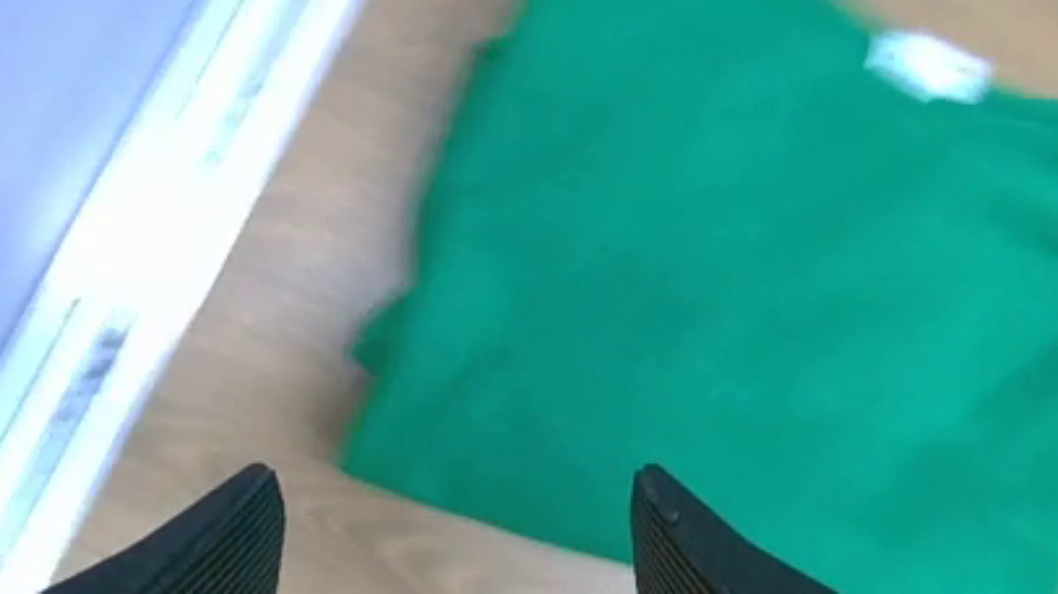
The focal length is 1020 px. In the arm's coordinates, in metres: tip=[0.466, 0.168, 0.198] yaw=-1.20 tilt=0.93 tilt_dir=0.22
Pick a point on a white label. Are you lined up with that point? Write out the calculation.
White label: at (923, 63)
Going straight down, the gripper lands at: (364, 429)
Offset right in the picture ≈ 0.210 m
Offset up in the picture ≈ 0.134 m
Picture right, in the arm's axes = (cos(yaw), sin(yaw)) = (cos(-1.20), sin(-1.20)) = (0.362, -0.932)
Picture up, in the arm's axes = (-sin(yaw), cos(yaw)) = (0.932, 0.362)
Move = offset right × picture right + offset up × picture up = 0.210 × (0.362, -0.932) + 0.134 × (0.932, 0.362) = (0.201, -0.147) m
New position = tip + move = (0.466, 0.168) + (0.201, -0.147) = (0.667, 0.021) m
Length of the move = √(0.201² + (-0.147)²) = 0.249 m
Lined up (within 0.02 m)? 0.249 ≥ 0.02, so no
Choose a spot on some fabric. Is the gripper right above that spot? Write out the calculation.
Fabric: at (790, 282)
Going straight down, the gripper lands at: (364, 429)
Offset right in the picture ≈ 0.153 m
Offset up in the picture ≈ 0.050 m
Picture right, in the arm's axes = (cos(yaw), sin(yaw)) = (cos(-1.20), sin(-1.20)) = (0.362, -0.932)
Picture up, in the arm's axes = (-sin(yaw), cos(yaw)) = (0.932, 0.362)
Move = offset right × picture right + offset up × picture up = 0.153 × (0.362, -0.932) + 0.050 × (0.932, 0.362) = (0.102, -0.124) m
New position = tip + move = (0.466, 0.168) + (0.102, -0.124) = (0.568, 0.044) m
Length of the move = √(0.102² + (-0.124)²) = 0.161 m
Lined up (within 0.02 m)? 0.161 ≥ 0.02, so no
